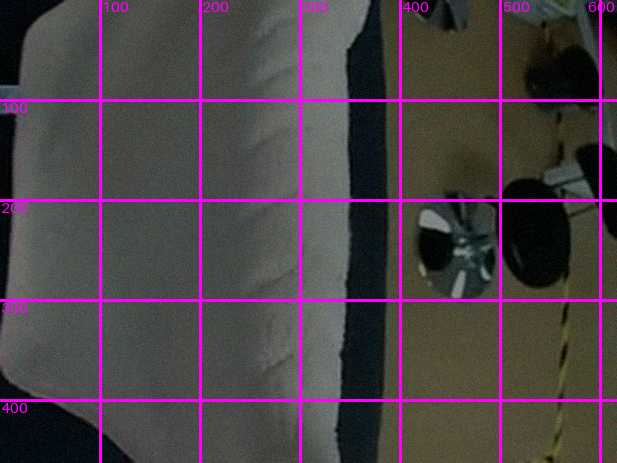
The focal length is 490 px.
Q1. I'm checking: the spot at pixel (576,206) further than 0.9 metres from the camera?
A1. yes

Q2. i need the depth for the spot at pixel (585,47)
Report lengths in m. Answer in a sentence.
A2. From where the picture was taken, the spot at pixel (585,47) is about 1.74 metres away.

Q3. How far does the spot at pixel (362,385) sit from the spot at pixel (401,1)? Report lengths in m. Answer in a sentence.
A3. Measured in 3D, the distance from the spot at pixel (401,1) to the spot at pixel (362,385) is 1.47 metres.

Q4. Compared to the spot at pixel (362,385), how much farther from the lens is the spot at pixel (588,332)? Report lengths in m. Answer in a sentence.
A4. The spot at pixel (588,332) sits deeper in the scene than the spot at pixel (362,385), by 1.22 metres.

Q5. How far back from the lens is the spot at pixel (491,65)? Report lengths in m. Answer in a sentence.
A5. Looking through the camera, the spot at pixel (491,65) is about 1.68 metres away.

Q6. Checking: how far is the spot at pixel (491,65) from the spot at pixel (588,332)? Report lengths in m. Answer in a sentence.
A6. Going straight from the spot at pixel (491,65) to the spot at pixel (588,332) covers 1.12 metres.

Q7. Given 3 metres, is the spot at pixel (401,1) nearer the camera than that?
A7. yes

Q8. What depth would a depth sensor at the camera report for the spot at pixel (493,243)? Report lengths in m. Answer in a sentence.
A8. The z-distance from the camera to the spot at pixel (493,243) is 1.49 metres.

